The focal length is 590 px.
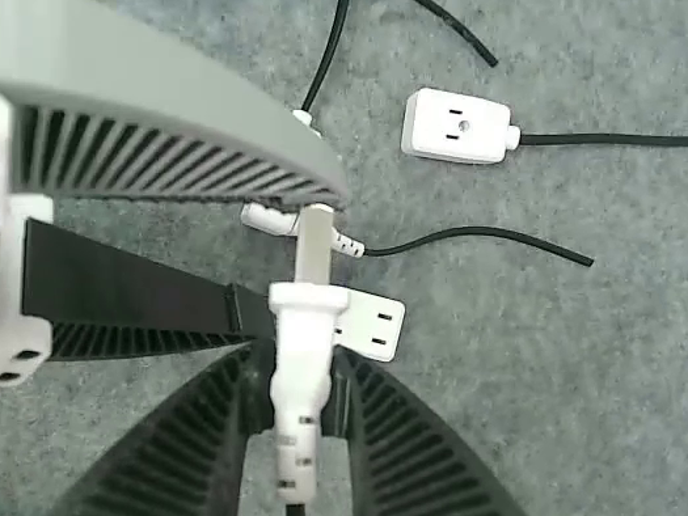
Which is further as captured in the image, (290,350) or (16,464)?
(16,464)

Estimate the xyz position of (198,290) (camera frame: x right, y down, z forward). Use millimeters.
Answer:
(-37, 8, 151)

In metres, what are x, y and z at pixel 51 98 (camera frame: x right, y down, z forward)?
(-0.039, -0.021, 0.078)

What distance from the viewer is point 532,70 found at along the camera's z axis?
317mm

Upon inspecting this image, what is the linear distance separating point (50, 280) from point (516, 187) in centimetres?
25.0

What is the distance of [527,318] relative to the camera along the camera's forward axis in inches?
12.56

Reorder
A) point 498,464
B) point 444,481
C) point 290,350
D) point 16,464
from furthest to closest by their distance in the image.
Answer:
point 498,464
point 16,464
point 290,350
point 444,481

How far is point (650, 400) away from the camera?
337 millimetres

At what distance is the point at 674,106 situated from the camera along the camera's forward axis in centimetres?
33.7

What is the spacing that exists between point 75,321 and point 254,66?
190 millimetres

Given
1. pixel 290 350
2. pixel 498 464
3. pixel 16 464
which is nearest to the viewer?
pixel 290 350

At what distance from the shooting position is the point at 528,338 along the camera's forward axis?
0.319 m

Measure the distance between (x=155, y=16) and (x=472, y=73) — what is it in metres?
0.158

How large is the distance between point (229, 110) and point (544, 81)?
26.4 centimetres

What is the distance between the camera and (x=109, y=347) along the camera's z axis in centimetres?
14.4

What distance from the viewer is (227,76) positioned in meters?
0.098

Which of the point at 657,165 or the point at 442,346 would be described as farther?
the point at 657,165

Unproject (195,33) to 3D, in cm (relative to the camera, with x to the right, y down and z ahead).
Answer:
(-6.9, -10.5, 27.8)

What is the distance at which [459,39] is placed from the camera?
30.8 cm

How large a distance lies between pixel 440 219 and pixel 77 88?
0.244 m

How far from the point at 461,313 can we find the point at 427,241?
4.3cm

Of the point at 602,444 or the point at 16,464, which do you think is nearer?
the point at 16,464

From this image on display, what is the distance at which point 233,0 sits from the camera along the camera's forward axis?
281mm
